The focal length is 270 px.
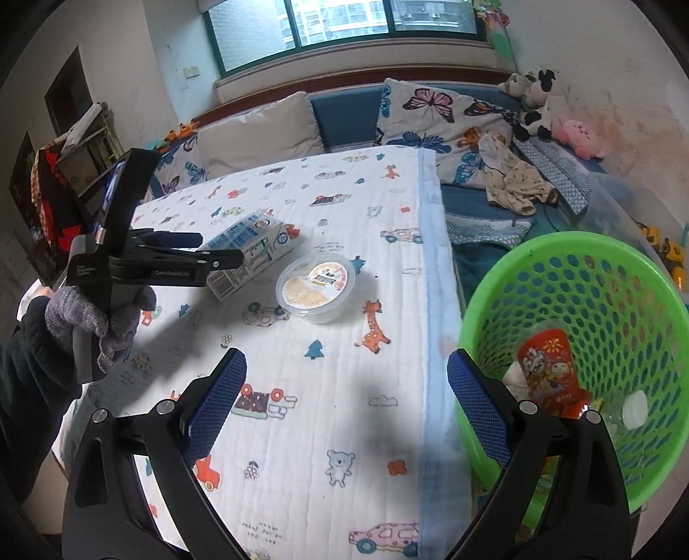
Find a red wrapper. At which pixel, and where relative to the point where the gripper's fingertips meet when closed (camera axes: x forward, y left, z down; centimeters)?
(549, 371), offset (8.9, -22.6, 6.7)

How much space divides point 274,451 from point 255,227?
22.9cm

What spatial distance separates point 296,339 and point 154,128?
74.34 inches

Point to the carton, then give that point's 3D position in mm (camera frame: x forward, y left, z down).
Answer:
(254,246), at (270, 97, -34)

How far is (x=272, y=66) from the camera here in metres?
1.381

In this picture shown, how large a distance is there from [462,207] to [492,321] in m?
0.683

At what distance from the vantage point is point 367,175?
40.7cm

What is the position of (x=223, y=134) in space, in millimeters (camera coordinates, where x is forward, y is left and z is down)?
(1018, 575, -676)

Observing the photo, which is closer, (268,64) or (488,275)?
(488,275)

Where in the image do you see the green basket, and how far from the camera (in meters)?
(517, 276), 0.214 meters

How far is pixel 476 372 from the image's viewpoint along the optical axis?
0.088 metres

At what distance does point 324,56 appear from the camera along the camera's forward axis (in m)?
1.314

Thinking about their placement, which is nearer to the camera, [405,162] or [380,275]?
[380,275]

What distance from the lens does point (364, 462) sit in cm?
14.5

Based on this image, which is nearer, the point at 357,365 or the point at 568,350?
the point at 357,365

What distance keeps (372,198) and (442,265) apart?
0.155 m

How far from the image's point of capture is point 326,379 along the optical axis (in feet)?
0.635

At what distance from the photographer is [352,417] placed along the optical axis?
0.169m

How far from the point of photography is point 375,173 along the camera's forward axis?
0.407 metres

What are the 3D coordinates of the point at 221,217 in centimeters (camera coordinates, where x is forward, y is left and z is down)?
(41.1, 21.4, -10.4)
